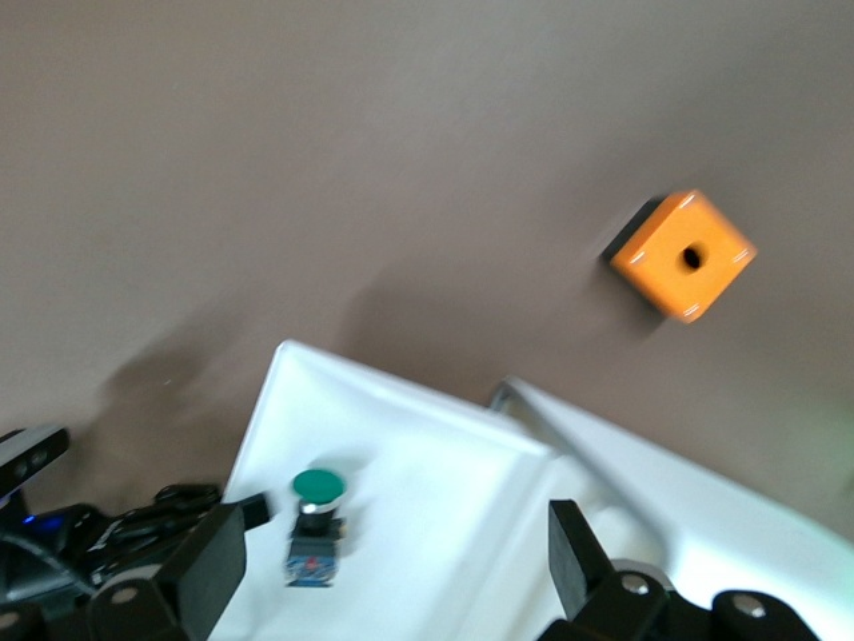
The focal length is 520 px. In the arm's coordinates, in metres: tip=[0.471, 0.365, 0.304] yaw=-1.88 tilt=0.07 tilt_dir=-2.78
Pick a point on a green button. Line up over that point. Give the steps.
Green button: pixel (318, 486)
Where the gripper would land: (399, 330)
Error right in the image ≈ -0.060 m
Error up in the image ≈ -0.092 m
Image right, in the arm's axes = (cos(yaw), sin(yaw)) = (cos(-1.88), sin(-1.88)) = (-0.304, -0.953)
Image up, in the arm's axes = (-sin(yaw), cos(yaw)) = (0.953, -0.304)
Move = error right · image right + error up · image up = -0.060 · (-0.304, -0.953) + (-0.092) · (0.953, -0.304) = (-0.069, 0.085) m
Goal = tip + move = (0.471, 0.365) + (-0.069, 0.085) = (0.402, 0.450) m
Length of the move = √((-0.069)² + 0.085²) = 0.109 m
Lined up before the move (within 0.02 m)? 0.109 ≥ 0.02, so no
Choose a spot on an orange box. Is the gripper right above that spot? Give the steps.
Orange box: pixel (681, 253)
Where the gripper would land: (399, 330)
Error right in the image ≈ 0.224 m
Error up in the image ≈ 0.070 m
Image right, in the arm's axes = (cos(yaw), sin(yaw)) = (cos(-1.88), sin(-1.88)) = (-0.304, -0.953)
Image up, in the arm's axes = (-sin(yaw), cos(yaw)) = (0.953, -0.304)
Move = error right · image right + error up · image up = 0.224 · (-0.304, -0.953) + 0.070 · (0.953, -0.304) = (-0.001, -0.235) m
Goal = tip + move = (0.471, 0.365) + (-0.001, -0.235) = (0.470, 0.130) m
Length of the move = √((-0.001)² + (-0.235)²) = 0.235 m
Lined up (within 0.02 m)? 0.235 ≥ 0.02, so no
